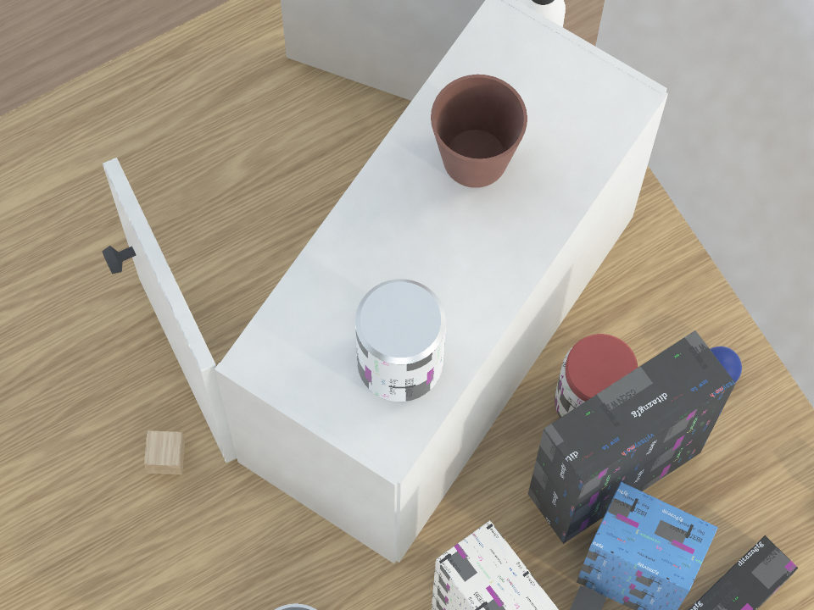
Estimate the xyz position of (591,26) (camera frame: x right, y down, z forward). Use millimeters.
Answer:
(282, -426, 3156)

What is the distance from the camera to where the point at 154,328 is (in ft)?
6.900

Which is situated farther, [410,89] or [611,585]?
[410,89]

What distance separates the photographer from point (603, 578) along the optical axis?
6.410 feet

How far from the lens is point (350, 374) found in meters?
1.780

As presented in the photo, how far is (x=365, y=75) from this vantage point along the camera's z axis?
7.138 feet

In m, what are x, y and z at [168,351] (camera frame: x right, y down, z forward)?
(-0.242, 0.047, 2.095)

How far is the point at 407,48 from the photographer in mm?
2082

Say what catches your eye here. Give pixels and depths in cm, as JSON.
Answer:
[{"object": "can", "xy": [400, 340], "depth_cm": 167.4}]

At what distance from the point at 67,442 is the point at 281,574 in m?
0.255

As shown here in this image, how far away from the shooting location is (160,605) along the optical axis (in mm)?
2005

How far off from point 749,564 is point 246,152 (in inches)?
26.43

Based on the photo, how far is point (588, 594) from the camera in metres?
1.984

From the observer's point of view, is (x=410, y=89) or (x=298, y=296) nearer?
(x=298, y=296)

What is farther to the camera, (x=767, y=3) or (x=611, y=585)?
(x=767, y=3)

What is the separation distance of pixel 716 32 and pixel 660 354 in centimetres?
78.3

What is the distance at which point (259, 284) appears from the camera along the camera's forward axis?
212.1 cm

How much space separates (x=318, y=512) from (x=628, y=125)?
495 mm
